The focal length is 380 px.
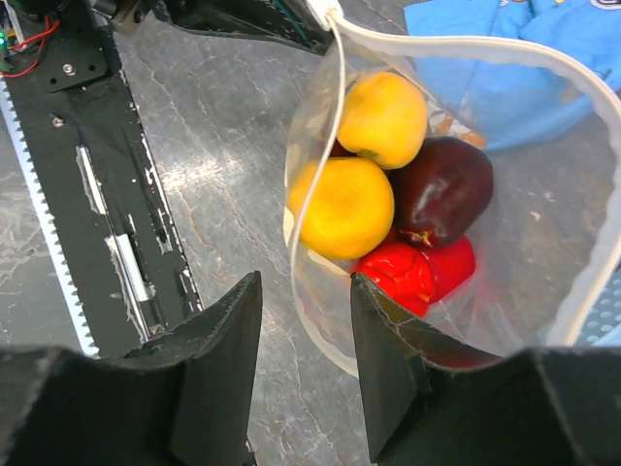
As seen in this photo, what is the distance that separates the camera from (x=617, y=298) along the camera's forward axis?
33.5 centimetres

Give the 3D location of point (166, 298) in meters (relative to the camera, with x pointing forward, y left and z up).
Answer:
(0.378, 0.144, -0.064)

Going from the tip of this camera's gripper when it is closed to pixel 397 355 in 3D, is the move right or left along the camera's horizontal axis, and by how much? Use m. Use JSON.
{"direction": "right", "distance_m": 0.019}

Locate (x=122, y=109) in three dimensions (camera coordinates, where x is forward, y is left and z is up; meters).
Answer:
(0.380, 0.189, 0.126)

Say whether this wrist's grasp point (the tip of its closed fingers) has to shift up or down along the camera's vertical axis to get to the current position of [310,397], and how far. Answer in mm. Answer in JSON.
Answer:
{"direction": "down", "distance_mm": 147}

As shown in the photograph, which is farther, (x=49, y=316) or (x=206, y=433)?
(x=49, y=316)

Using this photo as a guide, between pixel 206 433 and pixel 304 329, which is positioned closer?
pixel 206 433

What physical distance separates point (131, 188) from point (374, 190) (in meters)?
0.260

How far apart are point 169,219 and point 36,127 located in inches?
6.39

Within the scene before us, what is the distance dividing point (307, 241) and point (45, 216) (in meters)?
0.298

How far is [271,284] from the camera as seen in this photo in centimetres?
38.0

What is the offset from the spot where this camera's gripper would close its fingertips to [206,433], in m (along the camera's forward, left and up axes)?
(-0.079, 0.018, -0.021)

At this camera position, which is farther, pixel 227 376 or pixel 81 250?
pixel 81 250

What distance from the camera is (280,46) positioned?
38.2cm

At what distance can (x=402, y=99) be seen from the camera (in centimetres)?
24.3

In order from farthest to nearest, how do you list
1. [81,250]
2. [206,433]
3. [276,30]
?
[81,250] → [276,30] → [206,433]

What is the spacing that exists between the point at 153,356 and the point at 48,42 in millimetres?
437

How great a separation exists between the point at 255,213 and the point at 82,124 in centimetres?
19.5

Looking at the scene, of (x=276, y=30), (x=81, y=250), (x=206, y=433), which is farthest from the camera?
(x=81, y=250)

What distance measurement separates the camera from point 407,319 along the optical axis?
0.096 m

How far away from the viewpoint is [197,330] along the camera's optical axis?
3.48 inches

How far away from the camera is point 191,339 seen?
0.271 feet

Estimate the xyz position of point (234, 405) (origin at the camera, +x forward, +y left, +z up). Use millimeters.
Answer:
(90, 18, -41)

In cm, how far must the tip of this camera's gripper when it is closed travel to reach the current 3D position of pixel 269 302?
23.9

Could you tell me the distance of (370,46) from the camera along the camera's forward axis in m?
0.152

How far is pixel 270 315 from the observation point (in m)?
0.380

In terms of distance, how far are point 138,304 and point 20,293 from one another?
4.68 inches
